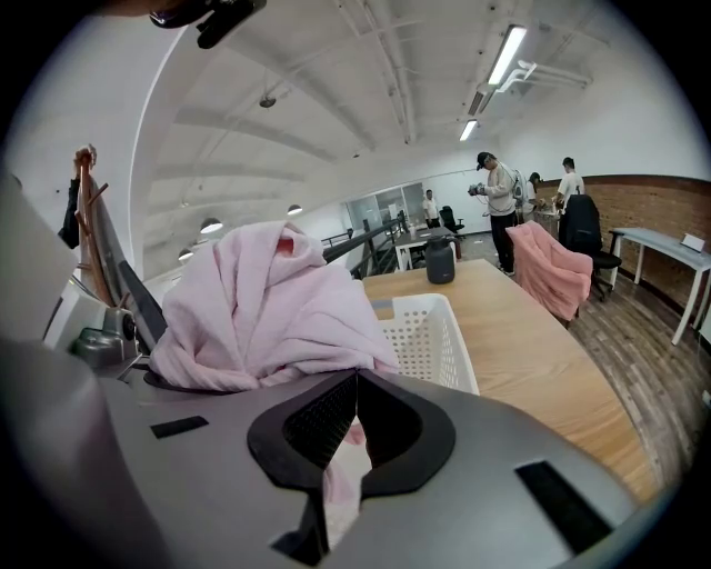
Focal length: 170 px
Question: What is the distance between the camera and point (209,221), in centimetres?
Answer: ~260.9 cm.

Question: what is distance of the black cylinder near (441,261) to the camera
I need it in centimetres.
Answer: ~67.8 cm.

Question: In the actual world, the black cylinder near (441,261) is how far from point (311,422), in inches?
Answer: ~29.2 in.

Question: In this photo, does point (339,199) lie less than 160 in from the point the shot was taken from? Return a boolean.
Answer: False

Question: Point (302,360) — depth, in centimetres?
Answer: ~8.9 cm.

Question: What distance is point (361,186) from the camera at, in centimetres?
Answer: ~509.4 cm.

